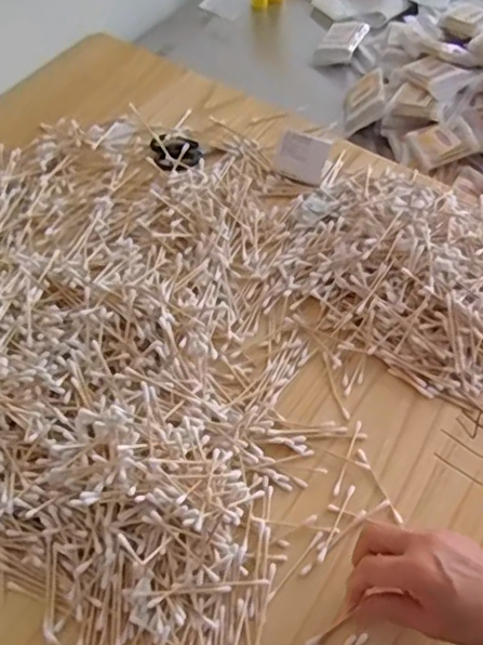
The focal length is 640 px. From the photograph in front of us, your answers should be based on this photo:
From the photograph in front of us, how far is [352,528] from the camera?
1.598 feet

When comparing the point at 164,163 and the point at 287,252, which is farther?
the point at 164,163

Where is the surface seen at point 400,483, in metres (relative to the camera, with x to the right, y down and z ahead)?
(0.132, 0.133, 0.509)

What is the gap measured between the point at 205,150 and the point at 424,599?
528mm

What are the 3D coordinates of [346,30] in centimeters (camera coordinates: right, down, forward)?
(14.6, -39.5, 90.6)

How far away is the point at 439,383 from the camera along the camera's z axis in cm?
55.7

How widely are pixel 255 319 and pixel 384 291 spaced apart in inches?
4.81

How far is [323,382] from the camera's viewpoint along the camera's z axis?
567 mm

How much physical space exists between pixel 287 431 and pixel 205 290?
0.521 feet

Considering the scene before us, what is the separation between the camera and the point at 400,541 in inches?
16.54

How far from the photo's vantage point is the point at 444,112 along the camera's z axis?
757 millimetres

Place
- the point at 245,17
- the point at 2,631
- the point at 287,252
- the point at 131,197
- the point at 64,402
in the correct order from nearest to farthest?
the point at 2,631 < the point at 64,402 < the point at 287,252 < the point at 131,197 < the point at 245,17

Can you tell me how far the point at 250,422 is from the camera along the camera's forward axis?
53.1 centimetres

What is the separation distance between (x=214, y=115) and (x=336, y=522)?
19.59 inches

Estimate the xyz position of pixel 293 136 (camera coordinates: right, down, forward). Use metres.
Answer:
(0.056, -0.192, 0.687)

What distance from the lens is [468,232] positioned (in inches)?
23.91

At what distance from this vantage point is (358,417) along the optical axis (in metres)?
0.546

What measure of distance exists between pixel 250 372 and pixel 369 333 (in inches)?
4.57

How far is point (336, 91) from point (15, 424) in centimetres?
67.4

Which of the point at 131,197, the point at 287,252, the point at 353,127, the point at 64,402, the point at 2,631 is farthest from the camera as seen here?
the point at 353,127

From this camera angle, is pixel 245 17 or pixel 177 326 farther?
pixel 245 17

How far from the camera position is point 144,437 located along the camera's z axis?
1.605 ft
